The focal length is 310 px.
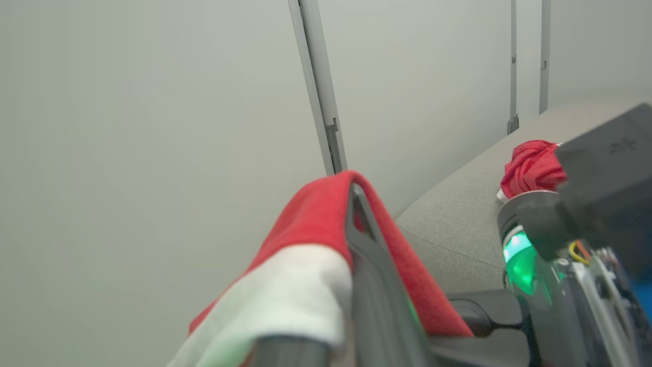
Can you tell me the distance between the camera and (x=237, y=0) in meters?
0.560

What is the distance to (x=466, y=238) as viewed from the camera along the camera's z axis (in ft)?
1.578

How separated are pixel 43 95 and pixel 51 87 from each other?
0.049ft

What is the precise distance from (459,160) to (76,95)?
1171mm

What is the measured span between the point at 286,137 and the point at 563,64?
133.2 centimetres

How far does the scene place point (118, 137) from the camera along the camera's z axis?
1.604 ft

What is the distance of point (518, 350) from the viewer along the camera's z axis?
0.350 ft

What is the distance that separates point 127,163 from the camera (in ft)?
1.653

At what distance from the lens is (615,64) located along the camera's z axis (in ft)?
3.558

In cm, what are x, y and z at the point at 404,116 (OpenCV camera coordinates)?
(24.1, -20.6, 93.1)

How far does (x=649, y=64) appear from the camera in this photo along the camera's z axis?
988mm

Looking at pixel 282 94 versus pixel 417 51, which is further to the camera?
pixel 417 51

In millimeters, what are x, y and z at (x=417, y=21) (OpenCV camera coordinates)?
(270, -482, 884)

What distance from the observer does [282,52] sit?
63.7 centimetres

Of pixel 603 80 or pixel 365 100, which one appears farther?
pixel 603 80

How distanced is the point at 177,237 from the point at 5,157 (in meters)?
0.257

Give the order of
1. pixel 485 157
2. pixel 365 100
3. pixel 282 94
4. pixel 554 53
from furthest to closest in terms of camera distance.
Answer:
pixel 554 53 → pixel 365 100 → pixel 485 157 → pixel 282 94
